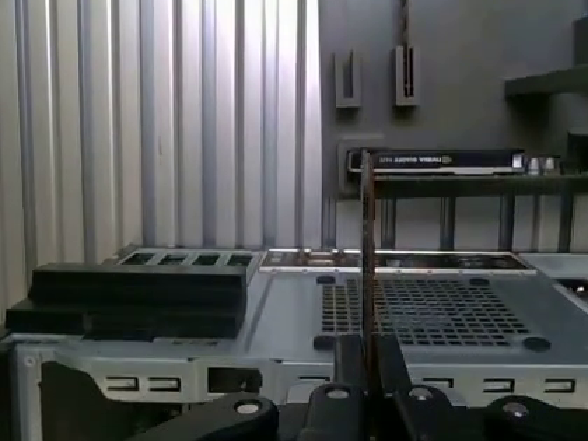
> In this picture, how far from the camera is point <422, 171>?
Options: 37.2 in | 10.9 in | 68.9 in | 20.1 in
10.9 in
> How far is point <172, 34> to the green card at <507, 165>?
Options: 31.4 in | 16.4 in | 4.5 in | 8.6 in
8.6 in
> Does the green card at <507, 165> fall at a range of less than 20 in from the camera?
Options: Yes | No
Yes
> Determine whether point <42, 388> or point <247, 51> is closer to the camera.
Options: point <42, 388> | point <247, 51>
point <42, 388>
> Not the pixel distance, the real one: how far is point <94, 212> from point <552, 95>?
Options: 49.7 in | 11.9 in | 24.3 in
11.9 in
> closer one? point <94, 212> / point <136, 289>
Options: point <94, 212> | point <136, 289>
point <136, 289>
